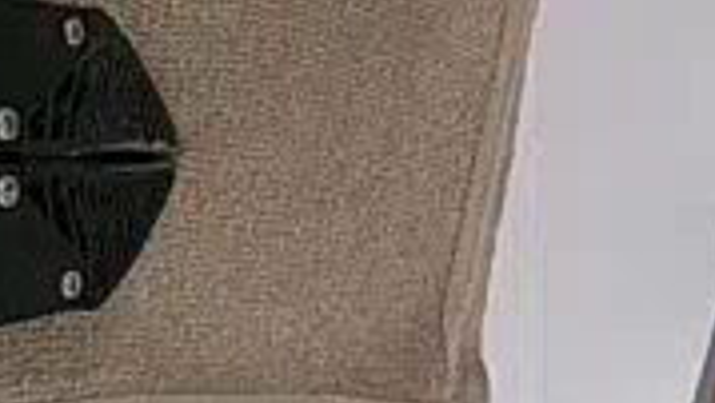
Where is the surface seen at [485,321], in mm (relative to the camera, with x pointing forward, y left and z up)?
(281, -42, -39)

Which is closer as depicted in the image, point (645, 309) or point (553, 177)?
point (553, 177)

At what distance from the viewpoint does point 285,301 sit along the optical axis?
239mm

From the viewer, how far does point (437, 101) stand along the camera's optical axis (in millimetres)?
253

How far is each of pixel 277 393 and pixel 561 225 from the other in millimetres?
116

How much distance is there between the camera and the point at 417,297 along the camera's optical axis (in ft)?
0.860

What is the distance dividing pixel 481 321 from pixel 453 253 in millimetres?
28

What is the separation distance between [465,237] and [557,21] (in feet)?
0.259

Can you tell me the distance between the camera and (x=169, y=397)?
0.224m

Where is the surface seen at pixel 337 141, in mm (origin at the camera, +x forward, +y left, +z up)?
(238, 5, 17)

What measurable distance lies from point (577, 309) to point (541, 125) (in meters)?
0.072

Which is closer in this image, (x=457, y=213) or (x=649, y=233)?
(x=457, y=213)

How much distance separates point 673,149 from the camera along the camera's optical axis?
331 millimetres

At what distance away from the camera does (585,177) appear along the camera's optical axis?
30.2 cm

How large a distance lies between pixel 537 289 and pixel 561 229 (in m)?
0.023

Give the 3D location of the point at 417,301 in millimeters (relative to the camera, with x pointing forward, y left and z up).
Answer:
(262, -19, -30)

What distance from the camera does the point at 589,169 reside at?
0.302m

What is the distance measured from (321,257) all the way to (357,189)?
0.069 feet

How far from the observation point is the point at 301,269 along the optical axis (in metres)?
0.239

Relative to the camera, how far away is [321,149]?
0.772ft
